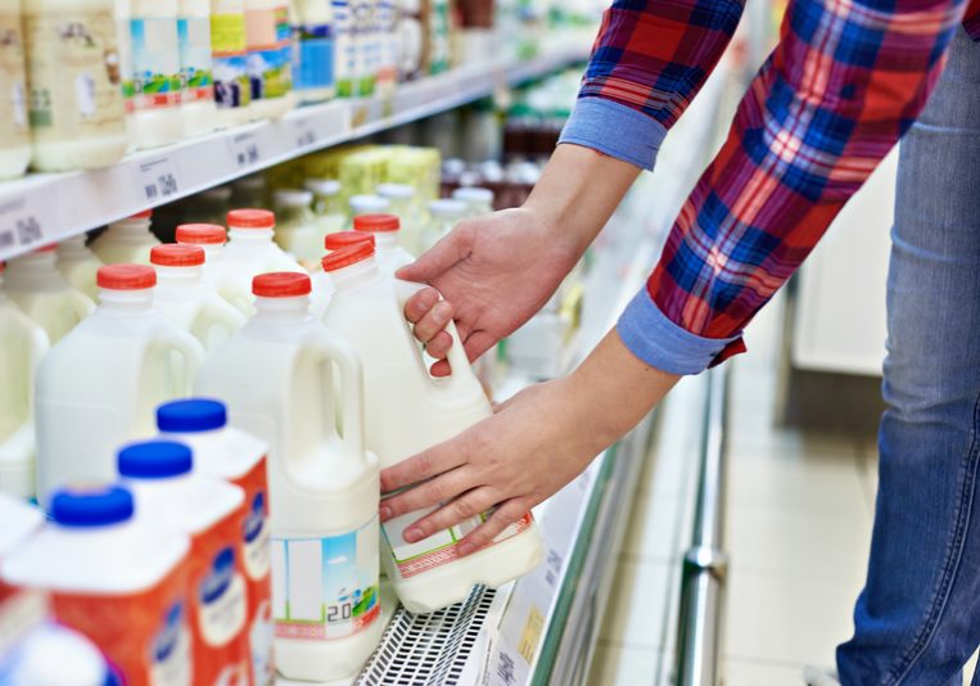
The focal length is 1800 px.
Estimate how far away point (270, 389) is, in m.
1.094
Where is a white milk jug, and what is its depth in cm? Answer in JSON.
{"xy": [310, 477], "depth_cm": 112.4}
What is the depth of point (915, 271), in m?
1.483
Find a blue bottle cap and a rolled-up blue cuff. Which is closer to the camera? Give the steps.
Blue bottle cap: pixel (91, 506), depth: about 86.8 cm
Rolled-up blue cuff: pixel (665, 339), depth: about 114.7 cm
Depths: 86.8 < 114.7
Closer to the camera: blue bottle cap
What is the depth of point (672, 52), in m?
1.362
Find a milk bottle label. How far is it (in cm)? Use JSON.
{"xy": [437, 541], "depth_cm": 124.4}
